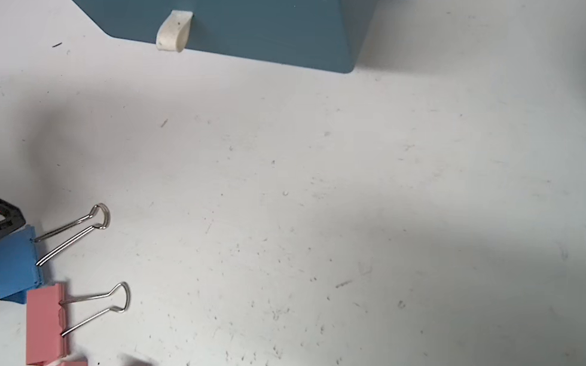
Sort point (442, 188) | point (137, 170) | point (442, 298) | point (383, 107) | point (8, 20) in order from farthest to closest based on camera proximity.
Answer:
point (8, 20) → point (137, 170) → point (383, 107) → point (442, 188) → point (442, 298)

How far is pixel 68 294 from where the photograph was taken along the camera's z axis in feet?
0.94

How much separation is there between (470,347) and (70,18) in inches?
18.06

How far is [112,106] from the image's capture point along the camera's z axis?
1.138 ft

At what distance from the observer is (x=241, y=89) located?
12.58 inches

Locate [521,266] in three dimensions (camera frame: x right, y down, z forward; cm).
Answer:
(11.5, 4.0, 23.5)

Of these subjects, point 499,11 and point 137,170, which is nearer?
point 499,11

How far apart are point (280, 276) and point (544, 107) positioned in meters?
0.18

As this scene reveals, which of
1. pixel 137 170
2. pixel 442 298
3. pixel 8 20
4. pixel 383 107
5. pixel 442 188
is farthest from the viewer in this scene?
pixel 8 20

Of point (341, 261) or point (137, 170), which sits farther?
point (137, 170)

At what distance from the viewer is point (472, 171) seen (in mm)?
259

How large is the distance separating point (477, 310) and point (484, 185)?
6.6cm

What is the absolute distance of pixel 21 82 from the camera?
39.4cm

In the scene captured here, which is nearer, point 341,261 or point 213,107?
point 341,261

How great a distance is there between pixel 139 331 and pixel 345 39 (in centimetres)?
21.6

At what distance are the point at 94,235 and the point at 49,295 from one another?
0.172ft

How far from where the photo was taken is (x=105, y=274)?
0.938 ft

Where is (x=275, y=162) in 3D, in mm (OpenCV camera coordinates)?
(-14, -14, 289)

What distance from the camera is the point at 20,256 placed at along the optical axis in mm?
285

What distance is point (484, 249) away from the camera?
0.24 m

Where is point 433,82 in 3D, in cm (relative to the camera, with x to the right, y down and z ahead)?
(8.8, -6.2, 28.5)

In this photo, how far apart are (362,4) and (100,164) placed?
24.5cm

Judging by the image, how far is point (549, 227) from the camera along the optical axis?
23.9cm
